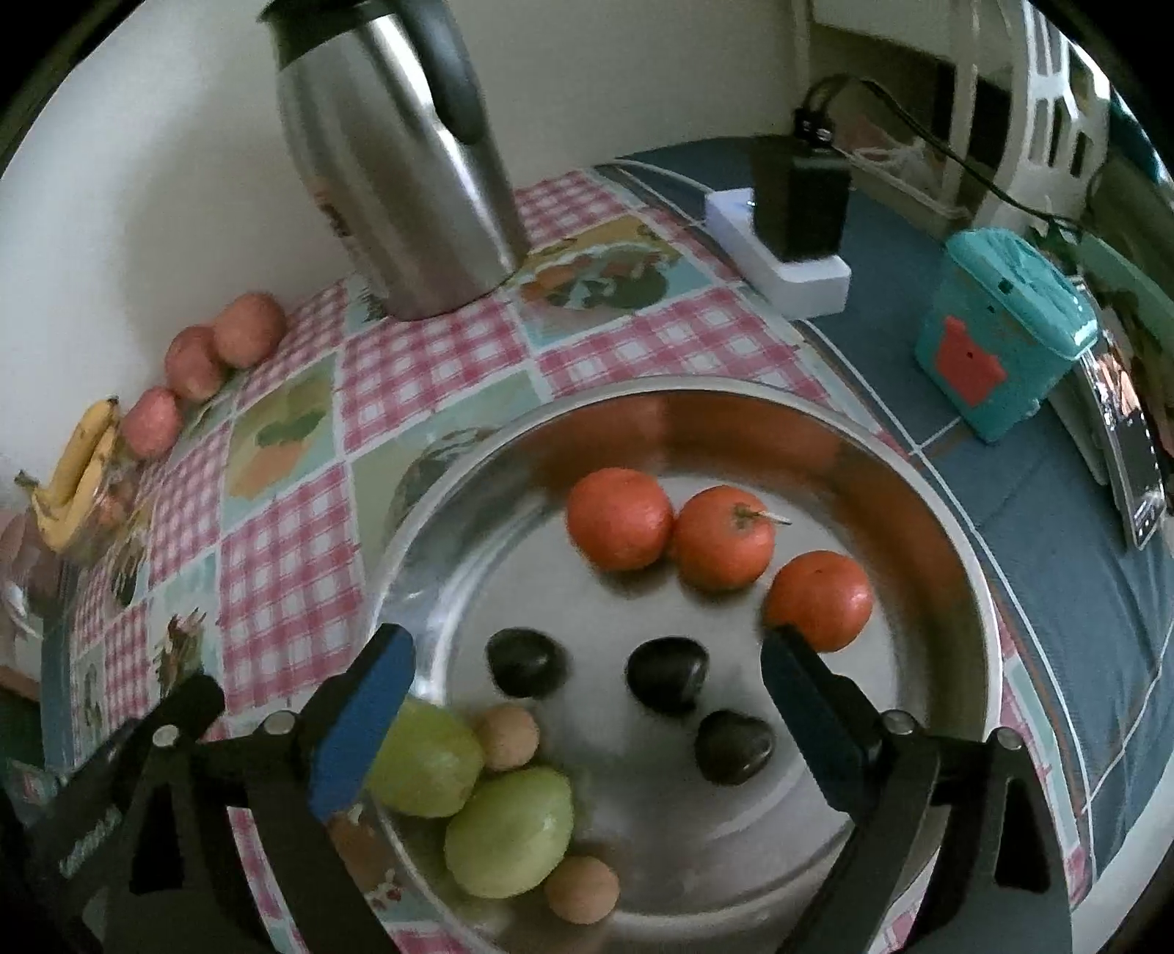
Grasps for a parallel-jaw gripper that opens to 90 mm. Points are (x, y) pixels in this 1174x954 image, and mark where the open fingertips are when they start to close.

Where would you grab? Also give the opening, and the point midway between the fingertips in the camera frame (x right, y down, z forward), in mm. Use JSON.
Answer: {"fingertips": [[687, 800], [770, 688]], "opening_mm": 49, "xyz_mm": [50, 84, 134]}

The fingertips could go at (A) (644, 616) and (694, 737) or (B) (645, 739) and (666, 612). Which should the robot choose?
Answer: B

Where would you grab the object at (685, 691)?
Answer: [[599, 697], [734, 655]]

